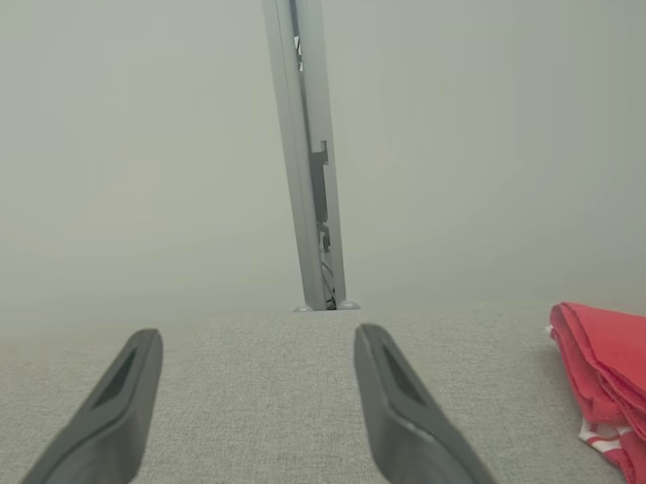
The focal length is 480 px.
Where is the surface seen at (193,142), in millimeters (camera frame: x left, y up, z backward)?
(198, 151, -726)

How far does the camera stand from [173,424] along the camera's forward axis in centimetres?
31.0

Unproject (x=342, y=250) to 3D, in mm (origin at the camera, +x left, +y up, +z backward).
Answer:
(-28, -13, -770)

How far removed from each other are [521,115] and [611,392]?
491mm

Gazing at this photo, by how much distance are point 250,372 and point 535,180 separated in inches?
20.44

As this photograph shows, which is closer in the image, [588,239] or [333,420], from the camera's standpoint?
[333,420]

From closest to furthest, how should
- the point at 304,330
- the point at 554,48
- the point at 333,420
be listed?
the point at 333,420, the point at 304,330, the point at 554,48

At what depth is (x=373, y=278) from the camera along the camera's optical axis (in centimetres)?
78.1

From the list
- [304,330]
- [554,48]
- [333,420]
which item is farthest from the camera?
[554,48]

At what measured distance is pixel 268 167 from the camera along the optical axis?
0.73m

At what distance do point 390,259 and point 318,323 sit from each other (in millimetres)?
325

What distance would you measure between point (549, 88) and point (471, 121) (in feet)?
0.32

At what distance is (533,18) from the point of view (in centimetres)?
65.6

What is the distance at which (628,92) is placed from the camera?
0.67 m

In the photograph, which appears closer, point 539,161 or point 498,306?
point 498,306

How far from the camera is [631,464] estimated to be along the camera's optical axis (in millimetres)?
249

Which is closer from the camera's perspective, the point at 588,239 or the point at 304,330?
the point at 304,330

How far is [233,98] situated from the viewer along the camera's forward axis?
2.317 feet

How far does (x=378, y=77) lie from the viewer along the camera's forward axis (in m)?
0.69

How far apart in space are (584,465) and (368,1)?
591 millimetres

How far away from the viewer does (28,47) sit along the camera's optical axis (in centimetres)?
69.1

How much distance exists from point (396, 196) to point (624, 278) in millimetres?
342

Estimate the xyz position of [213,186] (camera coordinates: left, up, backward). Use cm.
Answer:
(17.2, 8.8, -74.5)
